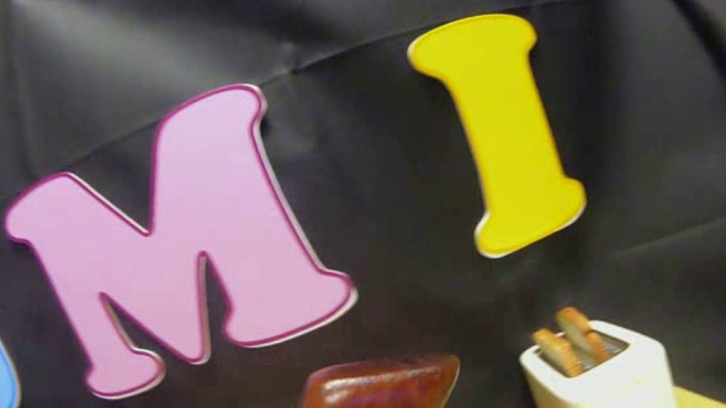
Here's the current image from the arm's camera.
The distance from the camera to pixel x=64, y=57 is 17 inches.
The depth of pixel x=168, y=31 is 17 inches.
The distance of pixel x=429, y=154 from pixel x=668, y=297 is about 16 inches.
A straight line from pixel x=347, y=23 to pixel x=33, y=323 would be 22 inches long.
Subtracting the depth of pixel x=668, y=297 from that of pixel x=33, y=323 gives -3 inches.
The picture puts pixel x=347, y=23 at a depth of 18 inches.
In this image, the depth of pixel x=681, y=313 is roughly 18 inches.
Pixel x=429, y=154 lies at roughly 18 inches from the camera.
